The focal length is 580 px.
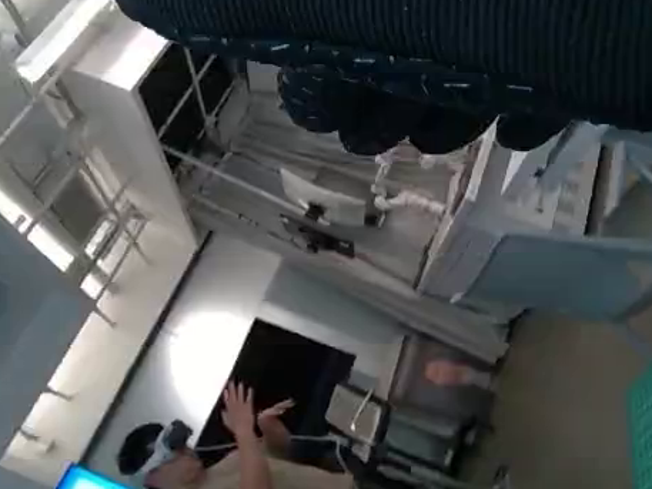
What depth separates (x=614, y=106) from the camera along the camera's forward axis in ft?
0.22

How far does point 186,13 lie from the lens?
88 mm

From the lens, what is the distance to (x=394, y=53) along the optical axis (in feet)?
0.25

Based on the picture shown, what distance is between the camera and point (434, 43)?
0.243 ft

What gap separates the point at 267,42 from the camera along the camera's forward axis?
86 mm

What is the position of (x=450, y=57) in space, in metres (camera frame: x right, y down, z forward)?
(0.017, -0.025, 0.074)

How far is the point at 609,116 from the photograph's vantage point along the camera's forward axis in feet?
0.23

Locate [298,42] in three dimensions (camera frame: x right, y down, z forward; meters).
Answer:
(-0.004, -0.030, 0.083)

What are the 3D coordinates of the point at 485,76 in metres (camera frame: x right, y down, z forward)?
(0.021, -0.022, 0.073)

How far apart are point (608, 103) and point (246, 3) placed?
5.2 cm

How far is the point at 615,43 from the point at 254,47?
0.05 metres

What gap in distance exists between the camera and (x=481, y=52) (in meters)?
0.07

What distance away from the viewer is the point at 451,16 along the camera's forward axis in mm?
72

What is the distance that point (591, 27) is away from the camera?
6.5 cm
